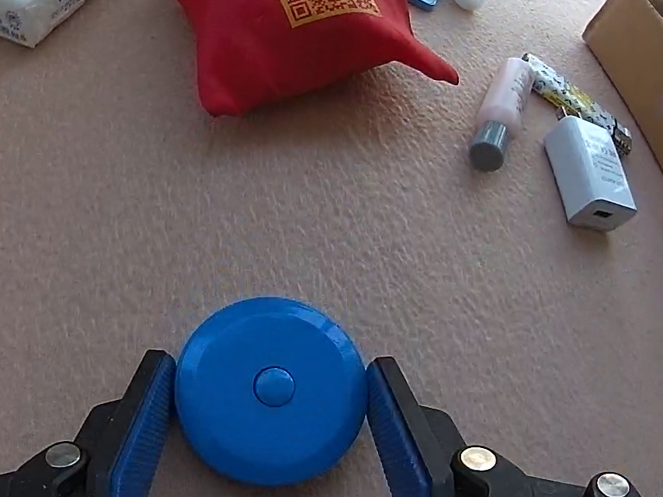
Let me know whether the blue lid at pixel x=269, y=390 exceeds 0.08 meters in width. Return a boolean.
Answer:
false
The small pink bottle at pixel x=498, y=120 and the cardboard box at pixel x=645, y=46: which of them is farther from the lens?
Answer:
cardboard box
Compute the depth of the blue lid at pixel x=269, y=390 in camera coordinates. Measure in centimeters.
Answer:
11.1
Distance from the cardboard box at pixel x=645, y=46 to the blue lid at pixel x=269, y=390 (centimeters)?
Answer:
31.2
